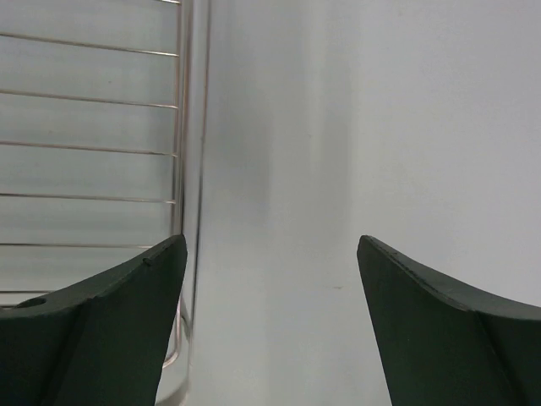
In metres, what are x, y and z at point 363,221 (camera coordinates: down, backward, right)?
(0.016, -0.268, 0.075)

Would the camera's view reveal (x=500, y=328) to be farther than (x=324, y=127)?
No

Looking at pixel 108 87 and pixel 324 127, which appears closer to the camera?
pixel 108 87

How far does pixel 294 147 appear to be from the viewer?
0.24m

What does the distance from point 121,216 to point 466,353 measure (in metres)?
0.22

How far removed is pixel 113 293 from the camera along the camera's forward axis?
84mm

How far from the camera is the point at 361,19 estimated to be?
24.1 cm

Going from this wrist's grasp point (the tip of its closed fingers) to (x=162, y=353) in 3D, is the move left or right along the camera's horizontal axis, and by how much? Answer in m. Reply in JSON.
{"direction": "left", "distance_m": 0.037}

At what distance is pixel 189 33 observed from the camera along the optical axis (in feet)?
0.71

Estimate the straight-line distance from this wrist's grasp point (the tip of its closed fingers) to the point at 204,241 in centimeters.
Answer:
10.5

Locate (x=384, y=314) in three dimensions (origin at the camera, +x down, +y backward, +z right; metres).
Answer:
(0.040, -0.115, 0.040)

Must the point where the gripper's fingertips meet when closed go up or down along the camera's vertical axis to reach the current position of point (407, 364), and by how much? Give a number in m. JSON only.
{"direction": "down", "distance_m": 0.031}

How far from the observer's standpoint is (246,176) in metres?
0.24

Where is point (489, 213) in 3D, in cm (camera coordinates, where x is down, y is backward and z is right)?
(1.2, -29.4, 19.7)

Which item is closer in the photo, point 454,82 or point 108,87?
point 108,87

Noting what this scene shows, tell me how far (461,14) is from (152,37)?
0.23m

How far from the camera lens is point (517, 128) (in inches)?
11.26

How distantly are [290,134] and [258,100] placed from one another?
0.03 meters

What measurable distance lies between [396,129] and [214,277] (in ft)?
0.60

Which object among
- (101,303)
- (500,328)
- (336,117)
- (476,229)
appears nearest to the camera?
(500,328)

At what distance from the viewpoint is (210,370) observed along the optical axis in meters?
0.26

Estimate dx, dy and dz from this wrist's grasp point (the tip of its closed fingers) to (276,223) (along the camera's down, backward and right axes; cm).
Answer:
(0.0, -10.2, 0.6)

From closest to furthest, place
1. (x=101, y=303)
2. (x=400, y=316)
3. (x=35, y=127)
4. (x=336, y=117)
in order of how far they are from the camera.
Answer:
(x=101, y=303), (x=400, y=316), (x=35, y=127), (x=336, y=117)

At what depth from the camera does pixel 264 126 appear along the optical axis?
23.8 centimetres

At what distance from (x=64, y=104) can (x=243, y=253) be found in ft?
0.51

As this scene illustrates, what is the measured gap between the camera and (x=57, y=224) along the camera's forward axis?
8.67 inches

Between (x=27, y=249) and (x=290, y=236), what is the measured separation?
180 mm
